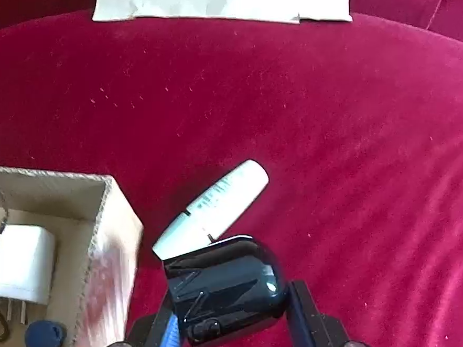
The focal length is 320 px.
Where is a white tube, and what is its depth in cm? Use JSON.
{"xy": [216, 209], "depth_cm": 20.3}
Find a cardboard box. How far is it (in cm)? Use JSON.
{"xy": [97, 231], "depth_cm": 14.2}
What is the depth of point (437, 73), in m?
0.288
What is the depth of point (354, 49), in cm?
29.6
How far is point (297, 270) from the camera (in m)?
0.207
